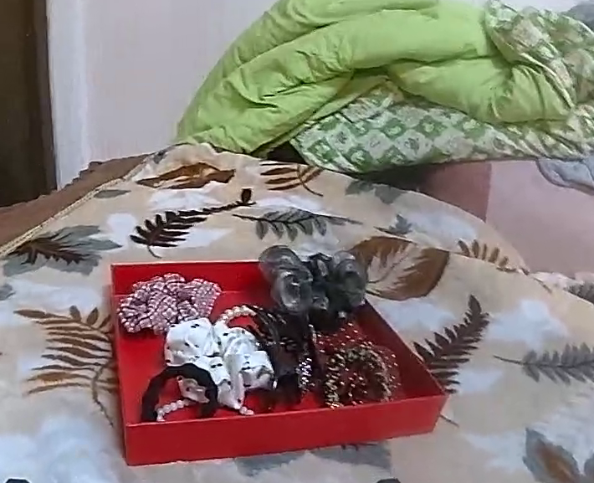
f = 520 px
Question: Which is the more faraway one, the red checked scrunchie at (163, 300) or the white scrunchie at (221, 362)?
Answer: The red checked scrunchie.

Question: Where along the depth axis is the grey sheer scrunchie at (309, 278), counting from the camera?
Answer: 48.2 centimetres.

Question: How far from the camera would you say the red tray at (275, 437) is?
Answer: 31.9 centimetres.

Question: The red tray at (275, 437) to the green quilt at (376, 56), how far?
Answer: 64.3 centimetres.

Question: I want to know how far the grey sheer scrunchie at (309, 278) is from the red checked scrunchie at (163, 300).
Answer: 13.6 centimetres.

